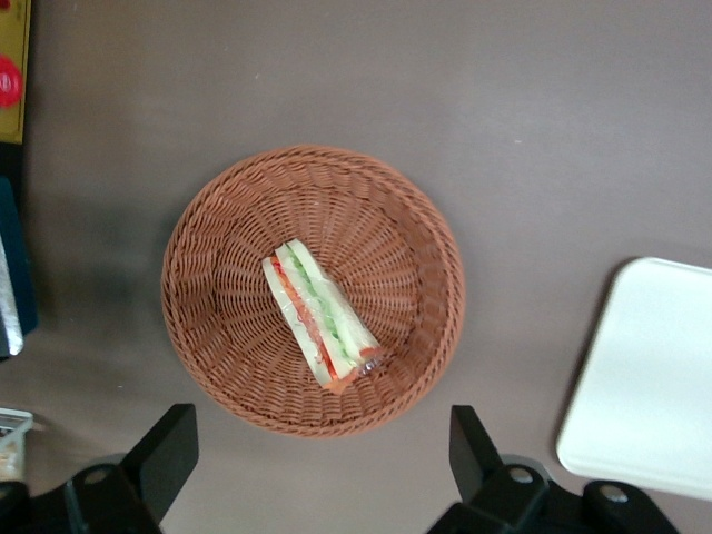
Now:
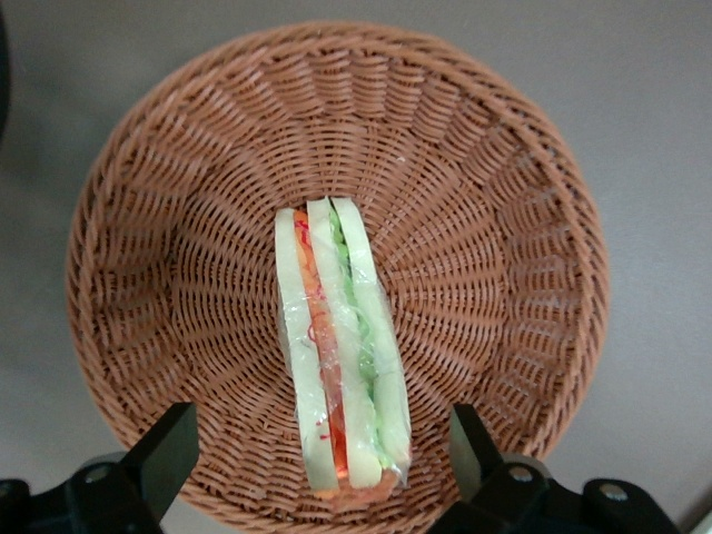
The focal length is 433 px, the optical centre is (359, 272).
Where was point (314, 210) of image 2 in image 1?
[280, 253]
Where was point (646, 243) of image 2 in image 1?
[481, 186]
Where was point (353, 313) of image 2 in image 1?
[315, 300]
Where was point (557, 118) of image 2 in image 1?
[395, 140]
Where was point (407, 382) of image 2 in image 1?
[375, 323]
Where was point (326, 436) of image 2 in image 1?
[320, 361]
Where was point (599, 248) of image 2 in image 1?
[432, 213]
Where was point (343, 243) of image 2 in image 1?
[300, 265]
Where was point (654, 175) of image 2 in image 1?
[467, 146]
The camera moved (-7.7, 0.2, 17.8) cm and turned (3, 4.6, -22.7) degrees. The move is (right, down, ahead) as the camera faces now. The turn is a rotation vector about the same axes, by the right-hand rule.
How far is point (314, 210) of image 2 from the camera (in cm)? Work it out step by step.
In image 1: (280, 253)
Lens distortion: small
Corrected for the turn = (280, 253) rotated by (-3, -4.6, 22.7) degrees = (254, 239)
Shift in x = 254 - 314 = -60 px
Pixels from centre = 254 - 359 = -105 px
Depth = (focal length · move right - pixels from centre · move ahead) / shift = (433 · (-7.7) - (-105) · 17.8) / (-60) = (-3334.1 - (-1869)) / (-60) = -1465.1 / (-60) = 24.4 cm
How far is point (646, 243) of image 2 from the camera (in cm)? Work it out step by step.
In image 1: (481, 186)
Lens distortion: small
Corrected for the turn = (481, 186) rotated by (-3, -4.6, 22.7) degrees = (463, 256)
Shift in x = 463 - 646 = -183 px
Pixels from centre = 463 - 359 = 104 px
Depth = (focal length · move right - pixels from centre · move ahead) / shift = (433 · (-7.7) - 104 · 17.8) / (-183) = (-3334.1 - 1851.2) / (-183) = -5185.3 / (-183) = 28.3 cm
